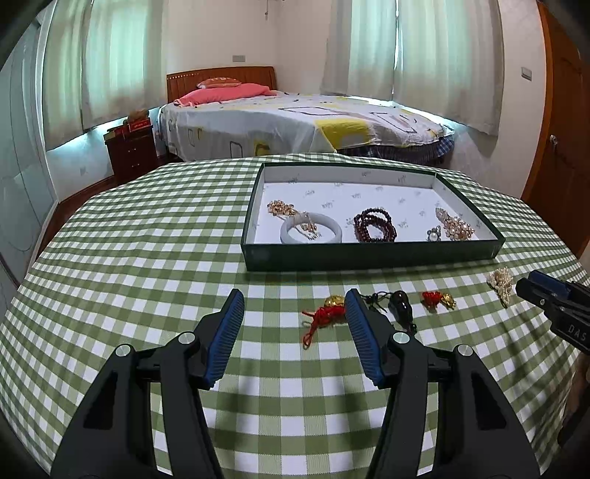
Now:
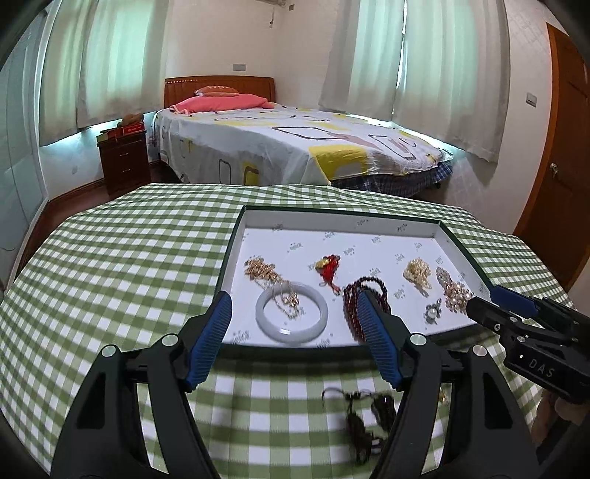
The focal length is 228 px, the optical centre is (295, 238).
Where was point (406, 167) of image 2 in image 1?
[408, 140]
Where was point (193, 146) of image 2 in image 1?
[203, 133]
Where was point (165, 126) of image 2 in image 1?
[171, 119]
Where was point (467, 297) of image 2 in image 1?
[464, 227]
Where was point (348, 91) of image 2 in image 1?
[348, 75]
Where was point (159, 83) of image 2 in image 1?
[161, 79]
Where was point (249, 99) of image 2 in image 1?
[251, 88]
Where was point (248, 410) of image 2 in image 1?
[278, 310]
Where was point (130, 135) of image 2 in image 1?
[137, 130]
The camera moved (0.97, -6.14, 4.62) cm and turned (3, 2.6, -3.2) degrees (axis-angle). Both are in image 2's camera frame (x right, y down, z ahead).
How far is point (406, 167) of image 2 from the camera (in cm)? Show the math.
Same point in image 1: (408, 140)
Lens distortion: too large to triangulate
Depth ≈ 85.4 cm
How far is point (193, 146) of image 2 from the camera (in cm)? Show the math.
Same point in image 1: (203, 133)
Lens distortion: too large to triangulate
Depth ≈ 97.7 cm
